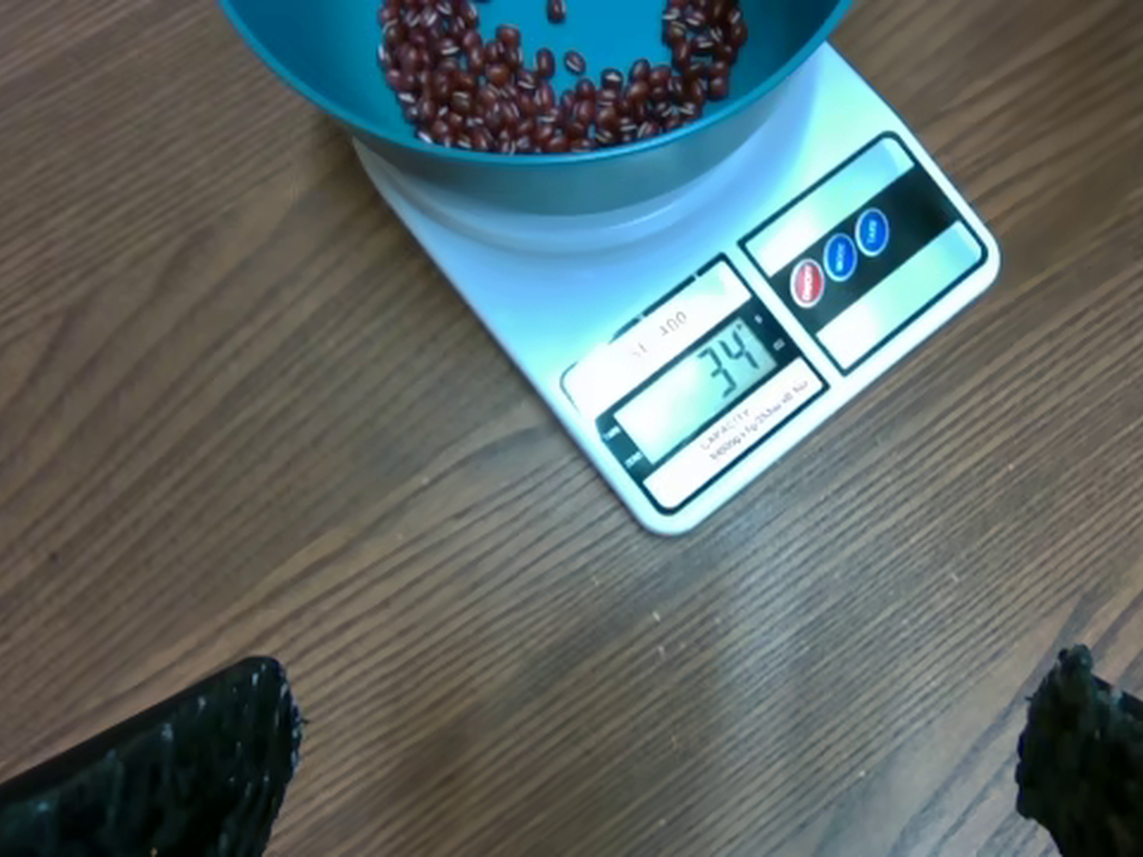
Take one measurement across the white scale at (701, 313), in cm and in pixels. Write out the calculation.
Real span ≈ 15.1 cm
Opposite edges: (508, 352), (861, 76)
Apparent span = √((861 − 508)² + (352 − 76)²) = 448 px
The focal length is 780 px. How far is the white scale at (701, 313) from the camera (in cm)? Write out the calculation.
Depth = focal length × real span / apparent span = 780 × 15.1 / 448 = 26.3 cm
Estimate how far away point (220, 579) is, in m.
0.246
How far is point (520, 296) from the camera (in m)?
0.244
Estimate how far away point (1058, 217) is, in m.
0.279
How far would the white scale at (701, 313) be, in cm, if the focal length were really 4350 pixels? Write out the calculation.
Depth = focal length × real span / apparent span = 4350 × 15.1 / 448 = 146.6 cm
